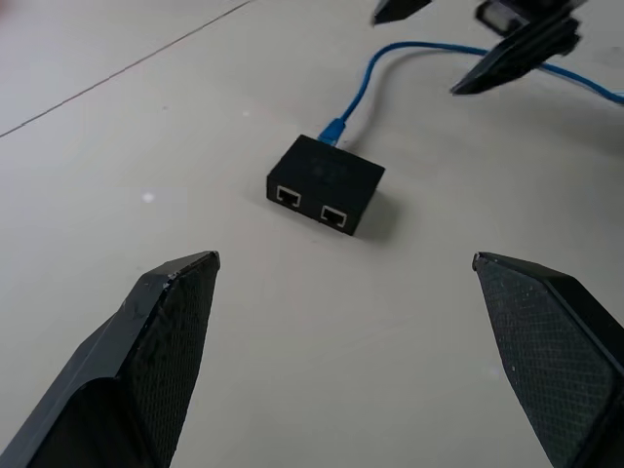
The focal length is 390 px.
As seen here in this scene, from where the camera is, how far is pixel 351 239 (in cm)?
21.0

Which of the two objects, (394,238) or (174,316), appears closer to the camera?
(174,316)

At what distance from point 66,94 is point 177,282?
246 mm

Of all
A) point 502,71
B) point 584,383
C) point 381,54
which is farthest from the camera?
point 381,54

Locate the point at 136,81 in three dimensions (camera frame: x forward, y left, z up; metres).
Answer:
(0.267, 0.122, 0.109)

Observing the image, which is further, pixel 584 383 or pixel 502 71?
pixel 502 71

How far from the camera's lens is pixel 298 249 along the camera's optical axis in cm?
20.2

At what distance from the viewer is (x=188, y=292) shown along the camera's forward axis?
0.080 meters

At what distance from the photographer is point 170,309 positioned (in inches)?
2.77

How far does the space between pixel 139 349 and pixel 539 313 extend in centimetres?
7.3

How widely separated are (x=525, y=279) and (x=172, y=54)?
0.979ft

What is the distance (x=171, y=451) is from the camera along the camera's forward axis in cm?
6.8

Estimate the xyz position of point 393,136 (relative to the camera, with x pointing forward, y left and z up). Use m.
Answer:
(0.259, -0.055, 0.067)

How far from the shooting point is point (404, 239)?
0.697 feet

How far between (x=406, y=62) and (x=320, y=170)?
0.160m

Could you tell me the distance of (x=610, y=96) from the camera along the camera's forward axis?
30.7cm

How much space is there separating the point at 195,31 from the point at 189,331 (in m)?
0.314

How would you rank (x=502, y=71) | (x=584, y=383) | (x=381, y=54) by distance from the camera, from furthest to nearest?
(x=381, y=54), (x=502, y=71), (x=584, y=383)

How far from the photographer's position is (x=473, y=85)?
0.214 m

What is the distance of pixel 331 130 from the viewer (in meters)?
0.244

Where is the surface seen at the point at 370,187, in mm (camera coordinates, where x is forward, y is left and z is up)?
(206, -32, 26)

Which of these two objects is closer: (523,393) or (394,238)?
(523,393)
